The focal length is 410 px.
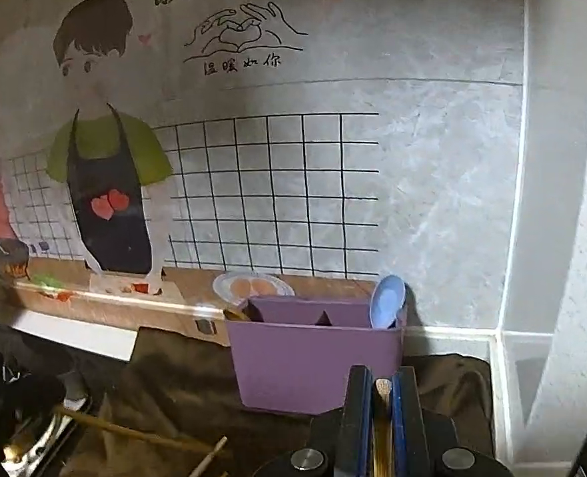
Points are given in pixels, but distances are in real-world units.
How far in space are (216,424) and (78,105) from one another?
1.535 feet

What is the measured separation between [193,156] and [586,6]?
430mm

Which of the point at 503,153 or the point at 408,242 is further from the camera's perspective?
the point at 408,242

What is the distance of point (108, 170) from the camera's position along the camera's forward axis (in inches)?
21.34

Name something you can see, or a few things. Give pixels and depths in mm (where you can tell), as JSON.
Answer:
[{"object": "purple holder", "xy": [312, 361], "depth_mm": 401}, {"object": "blue spoon", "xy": [388, 302], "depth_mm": 431}, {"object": "wooden utensil", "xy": [383, 461]}]

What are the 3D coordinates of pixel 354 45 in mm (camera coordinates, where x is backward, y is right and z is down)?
(-373, 52, -192)

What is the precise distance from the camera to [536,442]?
0.837 ft

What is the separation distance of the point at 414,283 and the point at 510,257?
0.12 meters

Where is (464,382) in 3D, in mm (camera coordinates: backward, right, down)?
(-361, 166, 143)

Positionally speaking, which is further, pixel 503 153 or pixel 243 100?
pixel 243 100

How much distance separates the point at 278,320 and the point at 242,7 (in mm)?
363

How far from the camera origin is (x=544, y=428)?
0.811ft

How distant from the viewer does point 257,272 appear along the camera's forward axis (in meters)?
0.52

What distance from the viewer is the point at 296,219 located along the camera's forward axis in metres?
0.47

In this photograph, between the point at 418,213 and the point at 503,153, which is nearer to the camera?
the point at 503,153

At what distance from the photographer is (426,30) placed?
1.126 feet

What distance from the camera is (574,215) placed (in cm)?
19.4

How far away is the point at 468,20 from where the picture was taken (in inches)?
12.77
